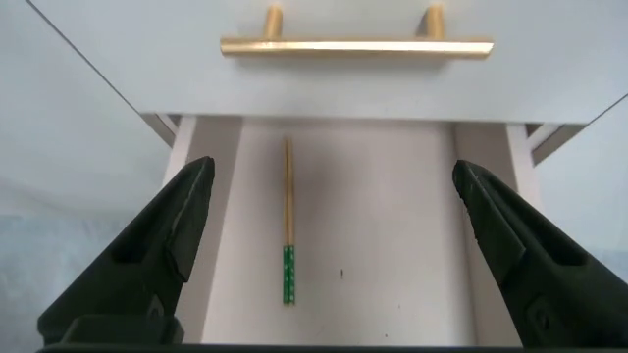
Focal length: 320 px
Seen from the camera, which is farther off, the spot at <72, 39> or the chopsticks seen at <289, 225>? the chopsticks seen at <289, 225>
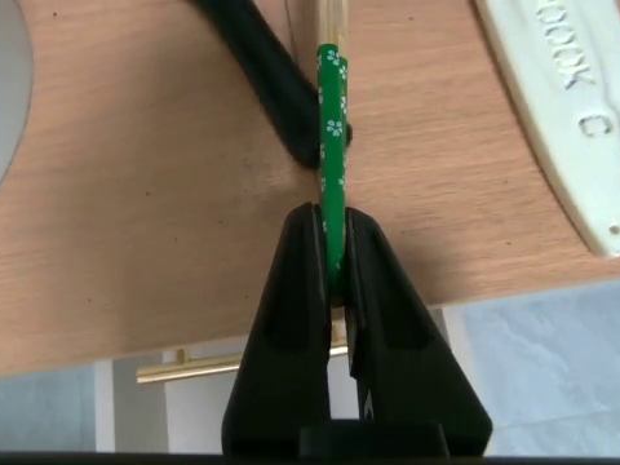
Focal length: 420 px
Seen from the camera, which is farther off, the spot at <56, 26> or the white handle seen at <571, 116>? the spot at <56, 26>
